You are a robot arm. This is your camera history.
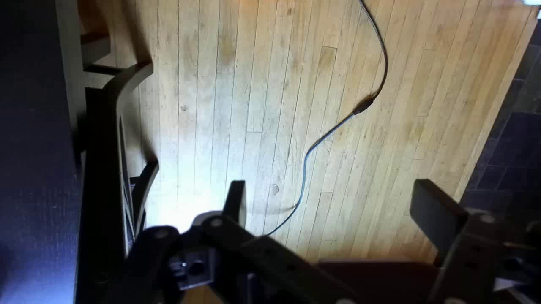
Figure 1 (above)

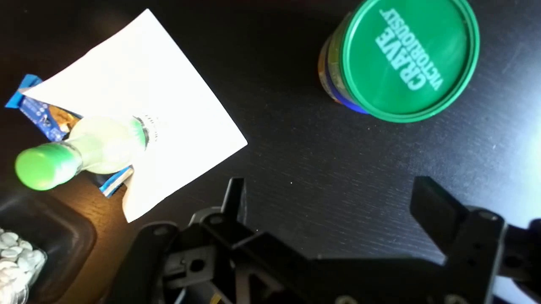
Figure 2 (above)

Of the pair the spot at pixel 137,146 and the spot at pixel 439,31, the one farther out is the spot at pixel 137,146.
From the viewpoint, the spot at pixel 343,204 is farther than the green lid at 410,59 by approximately 0.5 feet.
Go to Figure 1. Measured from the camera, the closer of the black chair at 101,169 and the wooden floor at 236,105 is the black chair.
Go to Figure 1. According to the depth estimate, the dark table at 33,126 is 1.2 feet from the camera.
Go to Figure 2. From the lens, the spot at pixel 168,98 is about 1.1 feet away.
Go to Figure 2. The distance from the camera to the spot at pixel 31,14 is 1.0 feet.
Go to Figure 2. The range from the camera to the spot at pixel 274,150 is 1.1 feet.
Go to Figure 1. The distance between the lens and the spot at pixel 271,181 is 4.9 feet.
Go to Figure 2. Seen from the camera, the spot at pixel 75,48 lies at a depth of 1.0 feet.
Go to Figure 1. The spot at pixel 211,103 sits 4.1 feet from the camera.
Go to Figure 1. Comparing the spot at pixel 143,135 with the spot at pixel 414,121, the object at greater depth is the spot at pixel 414,121.
